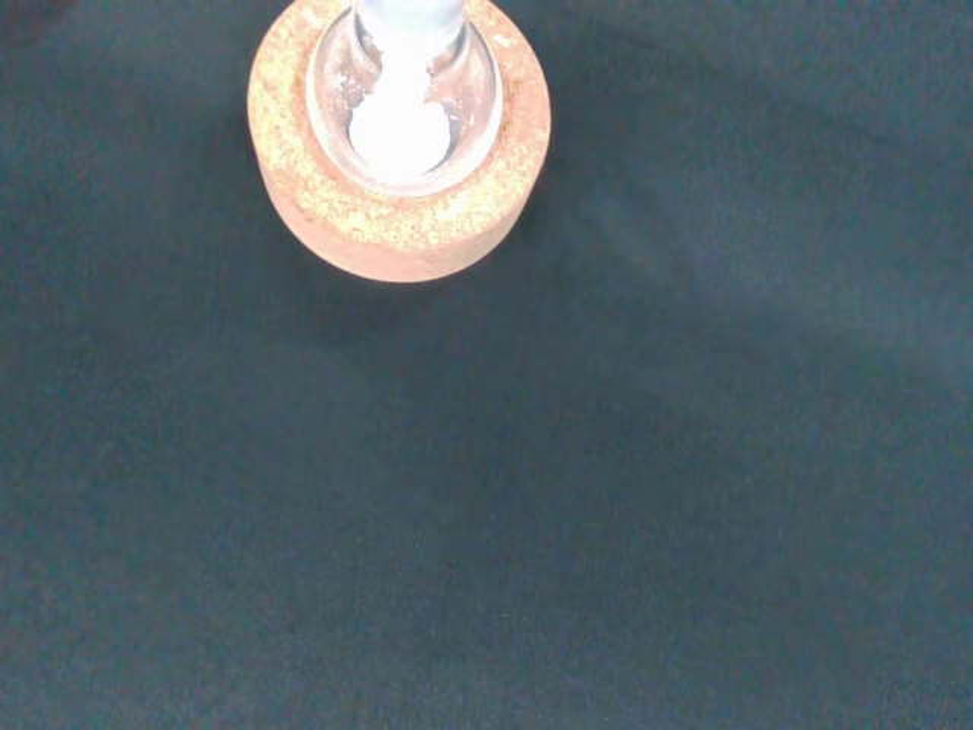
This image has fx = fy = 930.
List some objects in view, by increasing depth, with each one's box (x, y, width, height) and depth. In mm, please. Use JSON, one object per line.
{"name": "clear glass flask", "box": [307, 0, 196, 198], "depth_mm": 230}
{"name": "round cork stand", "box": [248, 0, 302, 283], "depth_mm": 238}

